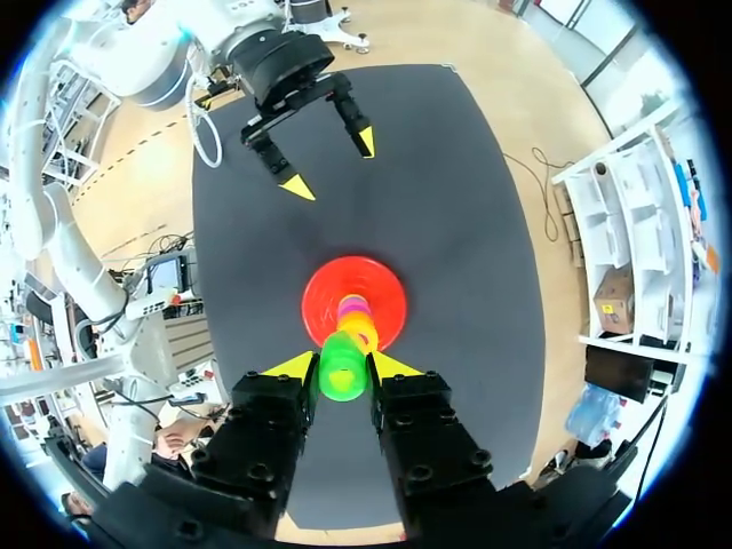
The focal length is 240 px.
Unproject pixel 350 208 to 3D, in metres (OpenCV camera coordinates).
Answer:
(-0.002, -0.101, 0.410)

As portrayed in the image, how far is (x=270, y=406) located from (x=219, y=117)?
610mm

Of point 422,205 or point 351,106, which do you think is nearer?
point 351,106

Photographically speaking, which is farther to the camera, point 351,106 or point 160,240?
point 160,240

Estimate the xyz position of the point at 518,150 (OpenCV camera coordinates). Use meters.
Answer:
(1.067, -0.748, 1.138)

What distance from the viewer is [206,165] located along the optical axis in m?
0.425

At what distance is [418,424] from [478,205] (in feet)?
1.417

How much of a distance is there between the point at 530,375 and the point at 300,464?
1.729 ft

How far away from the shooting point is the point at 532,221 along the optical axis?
43.95 inches

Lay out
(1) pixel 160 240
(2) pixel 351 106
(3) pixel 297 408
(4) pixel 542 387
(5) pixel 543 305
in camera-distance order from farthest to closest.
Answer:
(1) pixel 160 240 → (5) pixel 543 305 → (4) pixel 542 387 → (2) pixel 351 106 → (3) pixel 297 408

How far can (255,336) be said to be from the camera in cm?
40.1

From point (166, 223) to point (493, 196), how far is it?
164.6 centimetres

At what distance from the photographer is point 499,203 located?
40.2cm

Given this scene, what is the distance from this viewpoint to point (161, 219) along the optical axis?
46.54 inches

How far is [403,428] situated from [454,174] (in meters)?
0.447

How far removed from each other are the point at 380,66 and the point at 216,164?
436 mm

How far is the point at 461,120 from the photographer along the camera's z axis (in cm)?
41.2

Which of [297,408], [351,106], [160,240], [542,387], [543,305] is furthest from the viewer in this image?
[160,240]

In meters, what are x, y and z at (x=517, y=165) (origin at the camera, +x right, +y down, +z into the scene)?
(1.023, -0.630, 1.135)

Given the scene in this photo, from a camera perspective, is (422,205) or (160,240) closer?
(422,205)

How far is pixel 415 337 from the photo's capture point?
15.49 inches

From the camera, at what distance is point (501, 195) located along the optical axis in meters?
0.402

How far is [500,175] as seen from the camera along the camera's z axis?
0.404 metres
